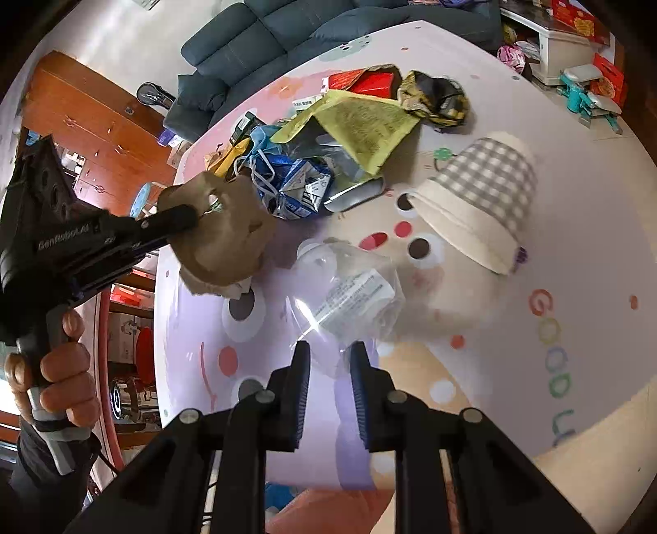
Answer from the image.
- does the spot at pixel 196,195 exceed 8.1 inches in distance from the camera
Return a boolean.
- false
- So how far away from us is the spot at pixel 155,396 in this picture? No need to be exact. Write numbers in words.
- forty-two inches
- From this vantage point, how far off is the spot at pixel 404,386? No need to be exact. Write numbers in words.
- six inches
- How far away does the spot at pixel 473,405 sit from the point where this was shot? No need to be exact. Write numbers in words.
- five inches
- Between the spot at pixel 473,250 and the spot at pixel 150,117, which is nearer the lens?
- the spot at pixel 473,250
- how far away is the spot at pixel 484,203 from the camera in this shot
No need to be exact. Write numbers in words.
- five inches
